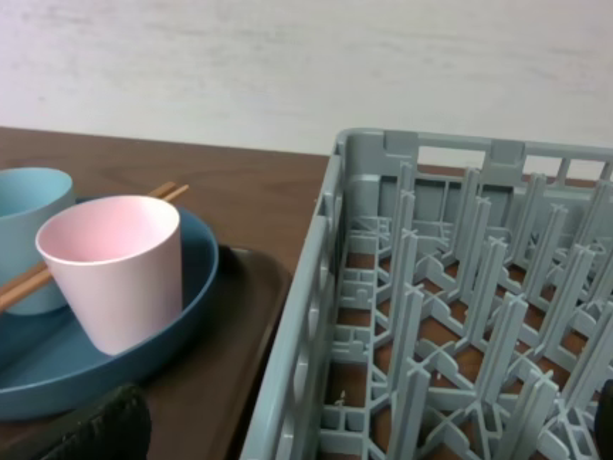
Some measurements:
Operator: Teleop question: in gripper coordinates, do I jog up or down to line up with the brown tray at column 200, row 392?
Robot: Down.
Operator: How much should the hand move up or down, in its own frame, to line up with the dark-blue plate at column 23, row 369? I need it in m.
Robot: 0.111 meters down.
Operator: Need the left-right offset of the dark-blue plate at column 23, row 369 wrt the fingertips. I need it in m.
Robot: 0.210 meters left.
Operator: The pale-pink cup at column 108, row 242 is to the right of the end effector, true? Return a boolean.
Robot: False
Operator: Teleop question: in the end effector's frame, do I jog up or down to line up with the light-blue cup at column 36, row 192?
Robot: Down.
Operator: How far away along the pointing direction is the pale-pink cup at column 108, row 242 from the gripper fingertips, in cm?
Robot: 20.2 centimeters.
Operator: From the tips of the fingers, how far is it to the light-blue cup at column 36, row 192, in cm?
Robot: 32.9 centimeters.
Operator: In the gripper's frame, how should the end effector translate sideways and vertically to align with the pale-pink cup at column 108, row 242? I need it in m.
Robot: 0.166 meters left / 0.046 meters down.
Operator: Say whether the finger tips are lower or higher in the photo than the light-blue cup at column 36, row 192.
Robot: Lower.
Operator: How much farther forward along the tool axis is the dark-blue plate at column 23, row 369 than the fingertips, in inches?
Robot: 6.0 inches.
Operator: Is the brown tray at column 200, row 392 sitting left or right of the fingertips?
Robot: Left.
